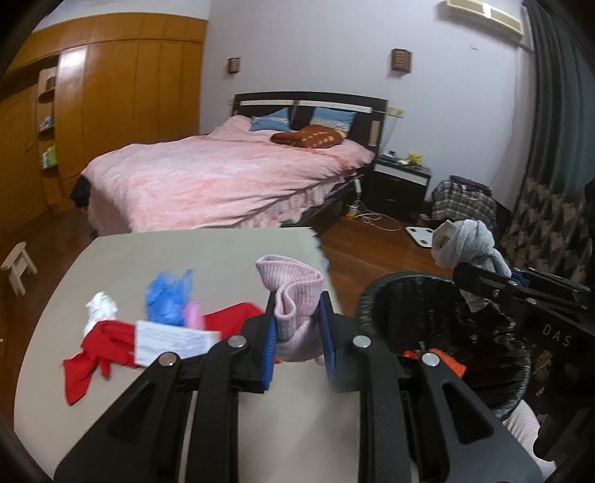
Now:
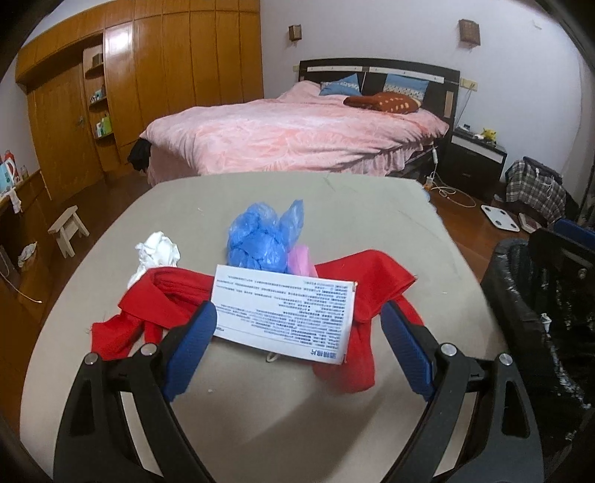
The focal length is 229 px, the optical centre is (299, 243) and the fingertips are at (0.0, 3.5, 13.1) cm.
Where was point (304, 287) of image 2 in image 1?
[184, 334]
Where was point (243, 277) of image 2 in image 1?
[152, 328]
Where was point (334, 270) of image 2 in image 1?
[217, 318]
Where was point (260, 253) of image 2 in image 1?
[164, 311]
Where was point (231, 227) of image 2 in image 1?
[147, 290]
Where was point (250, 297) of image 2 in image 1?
[156, 340]
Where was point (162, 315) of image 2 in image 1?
[109, 353]
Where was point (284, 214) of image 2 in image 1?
[180, 281]
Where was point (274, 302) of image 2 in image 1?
[169, 343]
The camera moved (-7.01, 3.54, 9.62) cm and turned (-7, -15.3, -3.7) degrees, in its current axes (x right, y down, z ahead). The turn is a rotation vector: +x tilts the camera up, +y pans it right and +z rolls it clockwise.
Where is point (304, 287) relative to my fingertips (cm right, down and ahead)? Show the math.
Same point in image 1: (184, 334)
Lens distortion: too large to triangulate
Depth by eye ≈ 14.4 cm
Right of the camera = (x − centre x) × depth ÷ focal length = (304 − 299) × 14.4 ÷ 229 = 0.3 cm
Down from the camera = (y − centre y) × depth ÷ focal length = (287 − 243) × 14.4 ÷ 229 = 2.8 cm
Offset = (right, down, depth) − fingertips = (0.3, 2.8, 14.4) − (0.0, 3.5, 13.1) = (0.3, -0.7, 1.3) cm
Between the fingers? maybe
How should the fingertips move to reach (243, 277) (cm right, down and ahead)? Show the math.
Same point in image 1: (152, 328)
Lens distortion: too large to triangulate
Depth by eye ≈ 15.7 cm
Right of the camera ≈ -4.0 cm
Down from the camera ≈ 2.4 cm
Offset = (right, down, depth) − fingertips = (-4.0, 2.4, 15.7) − (0.0, 3.5, 13.1) = (-4.0, -1.1, 2.6) cm
Between the fingers? no
